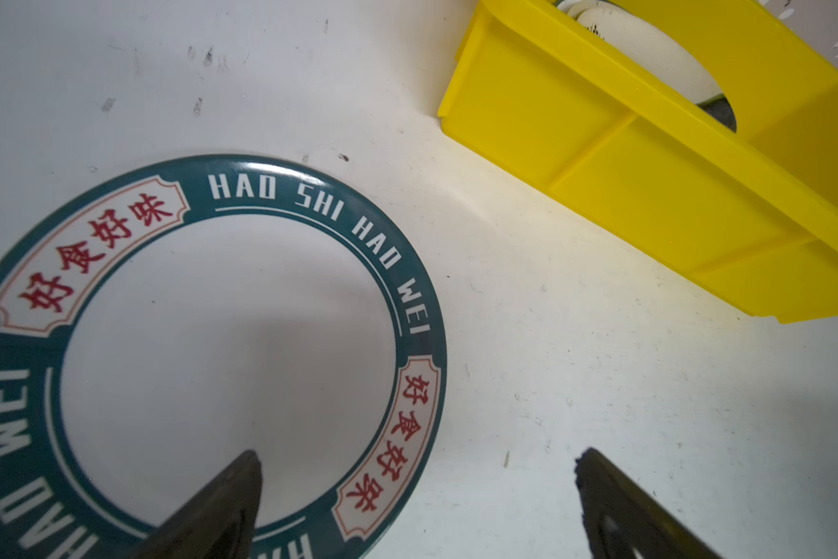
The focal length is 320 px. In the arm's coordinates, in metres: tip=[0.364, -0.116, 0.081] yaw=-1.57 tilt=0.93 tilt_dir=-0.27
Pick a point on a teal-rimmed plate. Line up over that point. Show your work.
Teal-rimmed plate: pixel (238, 199)
Spot straight below the gripper: (368, 455)
Gap right in the image ~ -0.075 m
Gap up in the image ~ 0.111 m
Image right, in the arm's axes = (cos(yaw), sin(yaw)) = (cos(-1.57), sin(-1.57)) = (0.001, -1.000)
Image up, in the arm's axes = (-sin(yaw), cos(yaw)) = (1.000, 0.001)
Move = gap right * image right + gap up * image up = -0.075 * (0.001, -1.000) + 0.111 * (1.000, 0.001) = (0.111, 0.075) m
Target = tip + move = (0.364, -0.116) + (0.111, 0.075) = (0.475, -0.041) m
Length of the move = sqrt(0.111**2 + 0.075**2) = 0.134 m
Lined up already (within 0.02 m)? 0.134 >= 0.02, so no
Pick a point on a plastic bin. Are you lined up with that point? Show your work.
Plastic bin: pixel (657, 189)
Spot straight below the gripper: (368, 455)
Gap right in the image ~ 0.180 m
Gap up in the image ~ 0.149 m
Image right, in the arm's axes = (cos(yaw), sin(yaw)) = (cos(-1.57), sin(-1.57)) = (0.001, -1.000)
Image up, in the arm's axes = (-sin(yaw), cos(yaw)) = (1.000, 0.001)
Move = gap right * image right + gap up * image up = 0.180 * (0.001, -1.000) + 0.149 * (1.000, 0.001) = (0.149, -0.180) m
Target = tip + move = (0.364, -0.116) + (0.149, -0.180) = (0.513, -0.296) m
Length of the move = sqrt(0.149**2 + (-0.180)**2) = 0.234 m
Lined up (within 0.02 m)? 0.234 >= 0.02, so no
